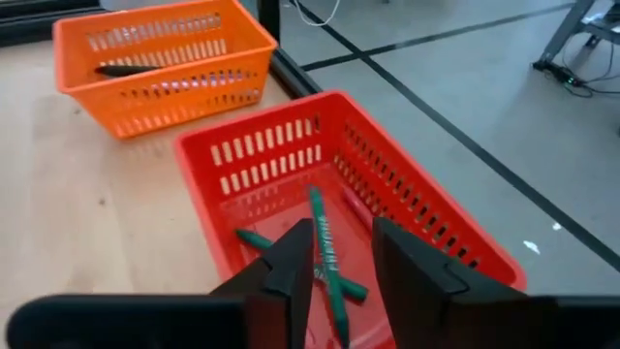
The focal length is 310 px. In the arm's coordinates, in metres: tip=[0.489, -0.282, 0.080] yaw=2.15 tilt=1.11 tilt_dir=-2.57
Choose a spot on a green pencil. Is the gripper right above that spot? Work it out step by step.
Green pencil: pixel (354, 290)
Spot straight below the gripper: (326, 315)
Offset right in the image ~ 0.016 m
Offset up in the image ~ 0.012 m
Image right, in the arm's axes = (cos(yaw), sin(yaw)) = (cos(2.15), sin(2.15)) = (-0.547, 0.837)
Image up, in the arm's axes = (-sin(yaw), cos(yaw)) = (-0.837, -0.547)
Move = offset right * image right + offset up * image up = 0.016 * (-0.547, 0.837) + 0.012 * (-0.837, -0.547) = (-0.019, 0.007) m
Target = tip + move = (0.489, -0.282) + (-0.019, 0.007) = (0.470, -0.275) m
Length of the move = sqrt((-0.019)**2 + 0.007**2) = 0.02025 m
Lined up (within 0.02 m)? 0.02025 >= 0.02, so no
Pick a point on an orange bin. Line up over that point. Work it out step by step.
Orange bin: pixel (201, 39)
Spot straight below the gripper: (326, 315)
Offset right in the image ~ -0.122 m
Offset up in the image ~ 0.255 m
Image right, in the arm's axes = (cos(yaw), sin(yaw)) = (cos(2.15), sin(2.15)) = (-0.547, 0.837)
Image up, in the arm's axes = (-sin(yaw), cos(yaw)) = (-0.837, -0.547)
Move = offset right * image right + offset up * image up = -0.122 * (-0.547, 0.837) + 0.255 * (-0.837, -0.547) = (-0.147, -0.242) m
Target = tip + move = (0.489, -0.282) + (-0.147, -0.242) = (0.342, -0.524) m
Length of the move = sqrt((-0.147)**2 + (-0.242)**2) = 0.283 m
Lined up already (within 0.02 m)? 0.283 >= 0.02, so no
